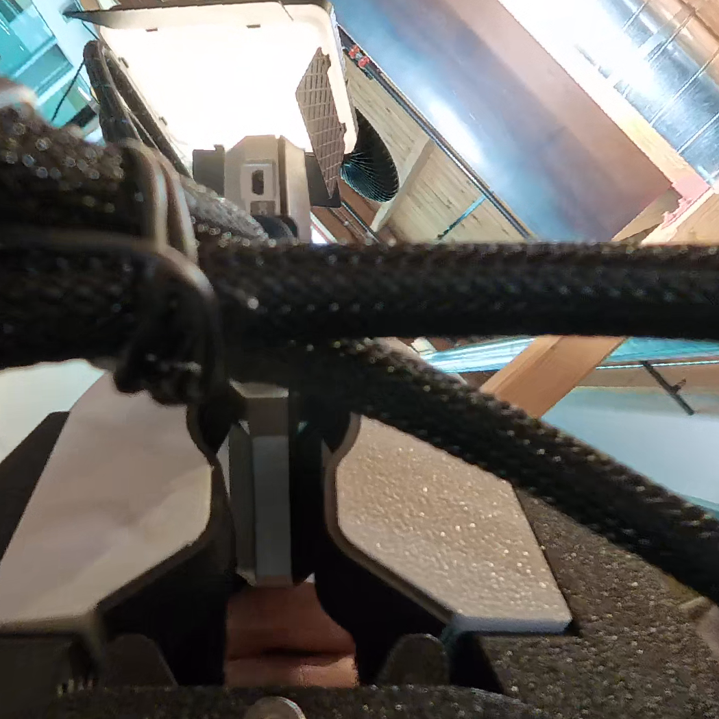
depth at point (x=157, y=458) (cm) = 8.0
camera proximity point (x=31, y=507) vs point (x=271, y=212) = point (x=31, y=507)
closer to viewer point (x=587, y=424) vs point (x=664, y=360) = point (x=664, y=360)
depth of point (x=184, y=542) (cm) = 6.9
